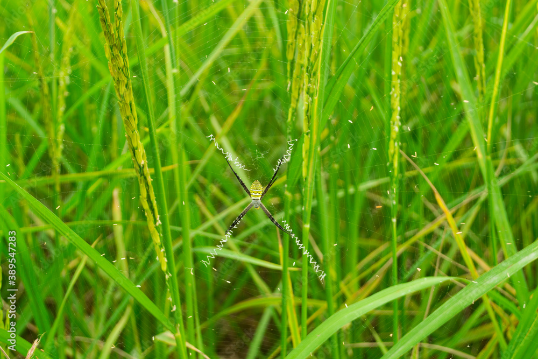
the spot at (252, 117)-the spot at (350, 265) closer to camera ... the spot at (350, 265)
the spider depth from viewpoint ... 26.9cm
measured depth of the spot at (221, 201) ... 29.5cm
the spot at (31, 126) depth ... 26.1cm
